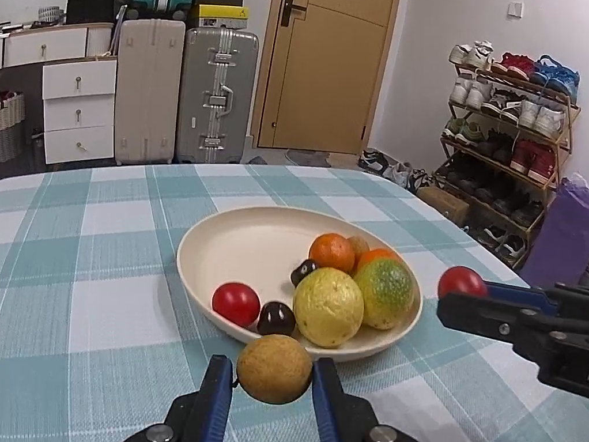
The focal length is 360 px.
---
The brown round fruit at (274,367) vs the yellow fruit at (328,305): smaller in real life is the brown round fruit.
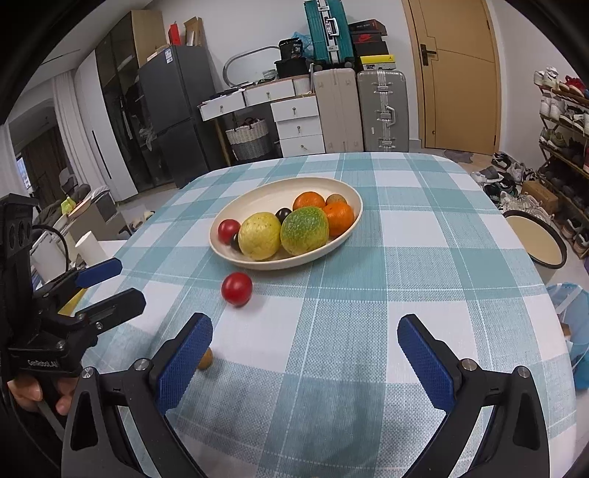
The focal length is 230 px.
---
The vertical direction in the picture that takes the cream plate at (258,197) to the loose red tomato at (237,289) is down.
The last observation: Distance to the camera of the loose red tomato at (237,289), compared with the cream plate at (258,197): closer.
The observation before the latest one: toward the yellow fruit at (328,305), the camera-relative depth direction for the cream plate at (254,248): closer
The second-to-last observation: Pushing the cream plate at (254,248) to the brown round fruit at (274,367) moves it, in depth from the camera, closer
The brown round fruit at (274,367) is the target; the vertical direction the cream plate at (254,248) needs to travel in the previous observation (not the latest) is down.
